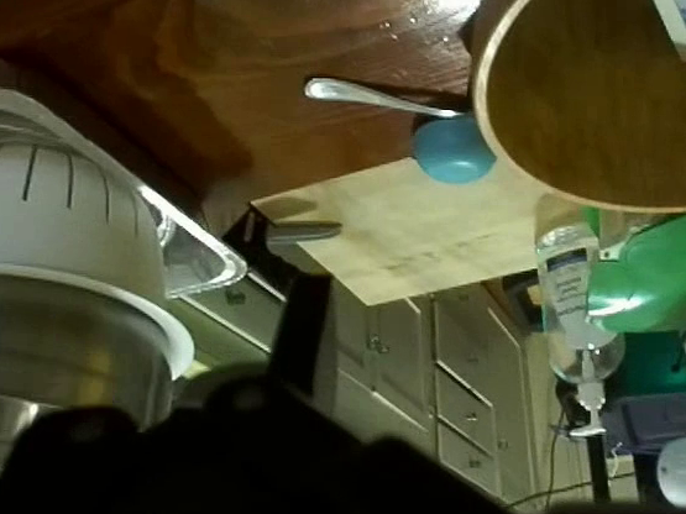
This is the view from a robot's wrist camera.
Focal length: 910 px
Depth to the white colander at <12, 224>, please. (in centimetres)
=> 62.3 cm
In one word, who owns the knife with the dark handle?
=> Unknown
How far into the scene is the counter at <237, 37>, counting from the camera (centimetres)?
=> 63.0 cm
How far is the spot at <607, 99> to the white colander at <12, 224> (centimetres)?
=> 40.5 cm
From this vantage point, how far off is the spot at <607, 99> (centimetres)?
=> 58.7 cm
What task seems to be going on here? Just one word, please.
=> Unclear
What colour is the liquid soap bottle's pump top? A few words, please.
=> White
